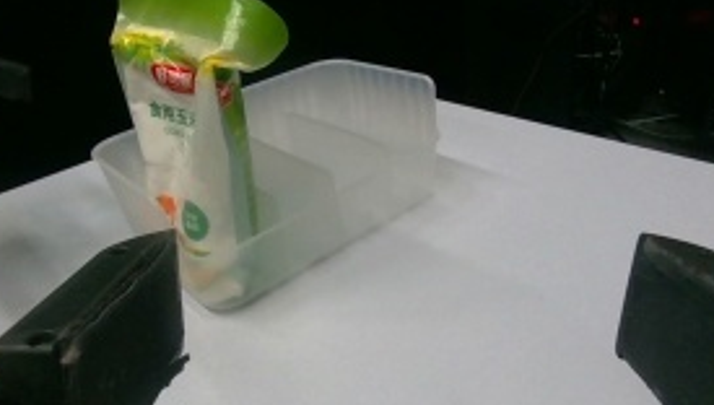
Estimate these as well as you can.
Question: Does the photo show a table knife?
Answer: no

Question: Where in the image do you see the pouch, and how far from the camera (in metres)? If it isn't there, say 'can't see it'.
Answer: (190,133), 0.336 m

Question: How far from the camera would you say the point at (525,76) is?
Answer: around 1.784 m

Question: What's the range from the camera to the point at (473,388)?
Answer: around 0.292 m

